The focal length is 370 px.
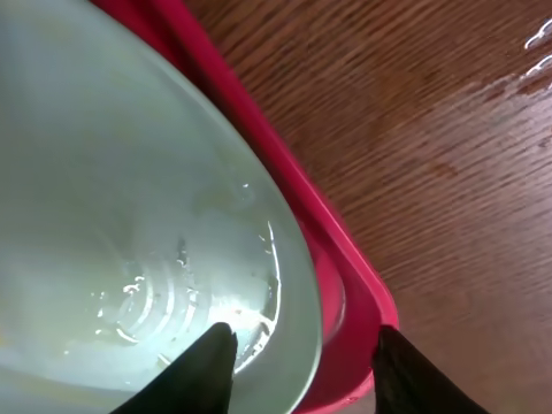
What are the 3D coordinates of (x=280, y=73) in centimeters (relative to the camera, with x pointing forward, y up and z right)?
(9.2, 3.3, 0.1)

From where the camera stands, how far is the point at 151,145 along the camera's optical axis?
10.4cm

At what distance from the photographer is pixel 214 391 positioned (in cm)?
8.1

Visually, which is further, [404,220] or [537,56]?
[404,220]

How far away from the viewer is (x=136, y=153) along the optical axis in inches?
4.18

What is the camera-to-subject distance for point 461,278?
11.9 centimetres

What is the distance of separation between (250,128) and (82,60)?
0.143 feet

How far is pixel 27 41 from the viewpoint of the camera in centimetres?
9.1

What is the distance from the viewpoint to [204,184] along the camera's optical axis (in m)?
0.10

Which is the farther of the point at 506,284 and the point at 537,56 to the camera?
the point at 506,284

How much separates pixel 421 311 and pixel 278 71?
3.71 inches

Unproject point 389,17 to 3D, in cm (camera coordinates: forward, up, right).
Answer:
(8.3, 4.3, 2.6)

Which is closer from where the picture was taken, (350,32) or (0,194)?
(350,32)

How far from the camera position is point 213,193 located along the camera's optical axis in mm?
106

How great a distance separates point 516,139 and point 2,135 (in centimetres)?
13.9

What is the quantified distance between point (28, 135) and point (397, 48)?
0.10 metres

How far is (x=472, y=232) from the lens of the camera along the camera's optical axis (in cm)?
10.9

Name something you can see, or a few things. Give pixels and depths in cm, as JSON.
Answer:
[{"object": "mint plate", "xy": [74, 207], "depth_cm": 12.0}, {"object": "red tray", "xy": [332, 286], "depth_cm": 12.2}]
